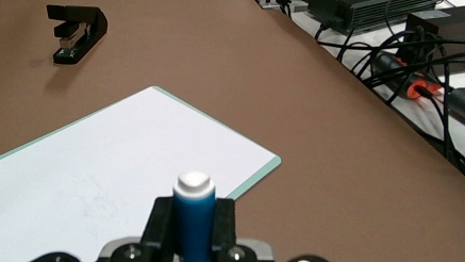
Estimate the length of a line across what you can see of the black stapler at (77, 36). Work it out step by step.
True size ≈ 8.4 cm
Endpoints: (77, 6), (77, 62)
Size in pixels = 62 − 6 = 56 px
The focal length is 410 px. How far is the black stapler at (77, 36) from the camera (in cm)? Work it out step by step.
Distance = focal length × true size / size in pixels = 410 × 8.4 / 56 = 61.5 cm
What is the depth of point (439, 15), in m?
0.622
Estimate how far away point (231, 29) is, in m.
0.752
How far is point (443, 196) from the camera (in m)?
0.398
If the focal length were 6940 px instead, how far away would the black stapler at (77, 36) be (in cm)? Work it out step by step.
Distance = focal length × true size / size in pixels = 6940 × 8.4 / 56 = 1041.0 cm
